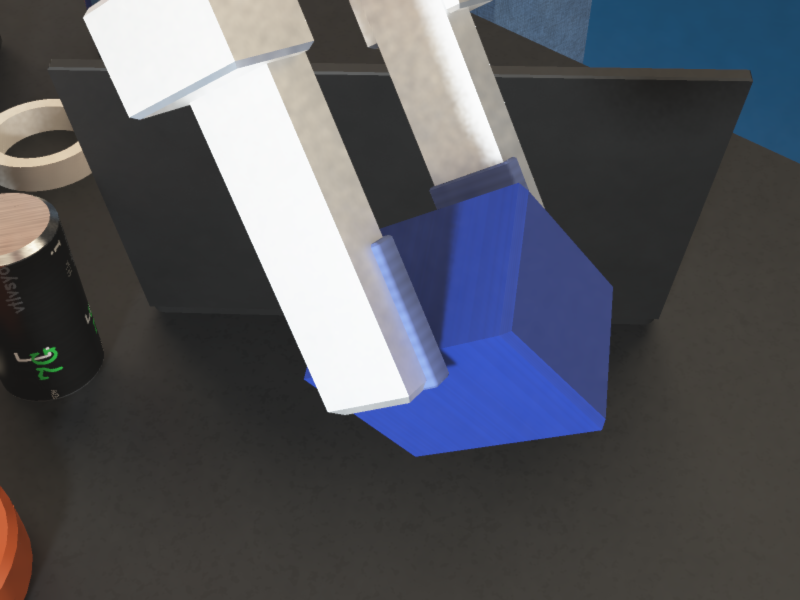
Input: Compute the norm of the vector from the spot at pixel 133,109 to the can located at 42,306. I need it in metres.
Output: My estimate is 0.422 m.
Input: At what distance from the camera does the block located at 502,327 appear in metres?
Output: Approximately 0.162 m.
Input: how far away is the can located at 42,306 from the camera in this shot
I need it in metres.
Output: It's 0.539 m away.
